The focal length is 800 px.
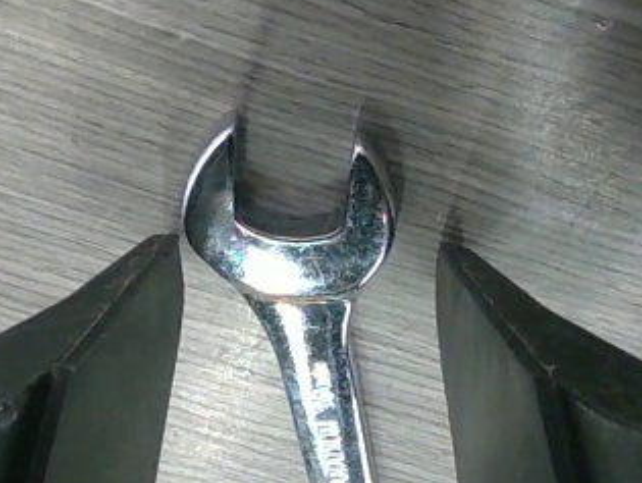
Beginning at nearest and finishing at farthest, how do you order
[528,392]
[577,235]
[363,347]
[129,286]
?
[528,392]
[129,286]
[577,235]
[363,347]

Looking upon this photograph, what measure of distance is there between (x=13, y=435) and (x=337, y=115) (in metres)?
0.081

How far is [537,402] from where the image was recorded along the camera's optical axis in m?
0.086

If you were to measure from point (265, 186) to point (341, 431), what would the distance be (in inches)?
2.46

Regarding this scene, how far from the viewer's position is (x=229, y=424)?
0.186 m

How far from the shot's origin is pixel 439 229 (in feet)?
0.485

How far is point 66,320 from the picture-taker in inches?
4.04

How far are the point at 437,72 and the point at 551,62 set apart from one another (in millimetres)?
18

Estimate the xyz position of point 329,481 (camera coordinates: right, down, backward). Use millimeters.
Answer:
(2, 55, -189)

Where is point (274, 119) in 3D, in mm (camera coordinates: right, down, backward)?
(-8, -21, -136)

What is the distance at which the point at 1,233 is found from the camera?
0.157m

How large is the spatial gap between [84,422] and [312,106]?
0.217 feet

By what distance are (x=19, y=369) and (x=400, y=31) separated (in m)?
0.075

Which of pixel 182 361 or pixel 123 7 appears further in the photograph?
pixel 182 361

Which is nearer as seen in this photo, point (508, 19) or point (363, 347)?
point (508, 19)

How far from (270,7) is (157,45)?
0.067 feet

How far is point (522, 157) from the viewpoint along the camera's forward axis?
0.137 m

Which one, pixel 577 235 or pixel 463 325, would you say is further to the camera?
pixel 577 235

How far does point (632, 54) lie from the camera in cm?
12.4

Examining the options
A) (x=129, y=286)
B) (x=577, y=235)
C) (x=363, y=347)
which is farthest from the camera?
(x=363, y=347)

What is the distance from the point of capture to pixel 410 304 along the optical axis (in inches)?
6.28

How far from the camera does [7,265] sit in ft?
0.533

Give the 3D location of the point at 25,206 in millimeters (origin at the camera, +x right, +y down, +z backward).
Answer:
(-57, -7, -153)
